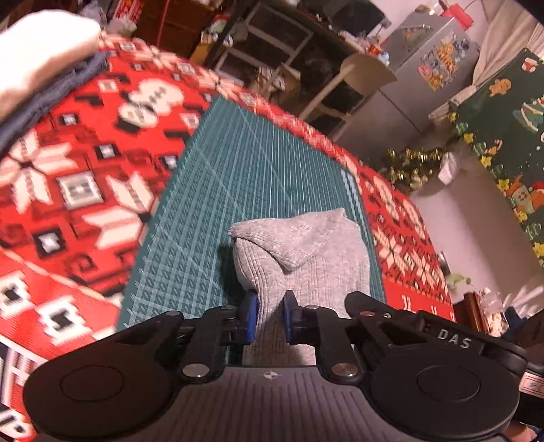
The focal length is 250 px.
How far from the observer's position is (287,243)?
7.31 inches

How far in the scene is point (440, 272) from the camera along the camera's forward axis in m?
0.52

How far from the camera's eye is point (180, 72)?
0.34 metres

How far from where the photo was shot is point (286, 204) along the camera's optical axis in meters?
0.30

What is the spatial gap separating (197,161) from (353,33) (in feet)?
6.29

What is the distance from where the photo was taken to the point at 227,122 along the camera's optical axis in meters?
0.33

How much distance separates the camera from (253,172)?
0.29 meters

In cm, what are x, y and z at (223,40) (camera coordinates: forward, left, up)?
(113.2, 28.2, 115.4)

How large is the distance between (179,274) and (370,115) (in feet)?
5.51

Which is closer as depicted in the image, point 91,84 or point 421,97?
point 91,84

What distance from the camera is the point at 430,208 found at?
4.470ft

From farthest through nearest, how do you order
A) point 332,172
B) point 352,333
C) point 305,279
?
point 332,172 > point 305,279 > point 352,333

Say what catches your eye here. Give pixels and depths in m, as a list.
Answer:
- grey garment [306,258]: 0.183 m
- red patterned cloth [78,176]: 0.162 m
- green cutting mat [238,190]: 0.263 m

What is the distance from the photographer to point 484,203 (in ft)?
3.33

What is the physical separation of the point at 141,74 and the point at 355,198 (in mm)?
406

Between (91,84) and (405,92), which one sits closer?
(91,84)

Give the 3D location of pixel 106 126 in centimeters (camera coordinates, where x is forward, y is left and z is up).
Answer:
(20.3, 17.0, 11.5)

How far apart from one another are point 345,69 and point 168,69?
77.6 cm
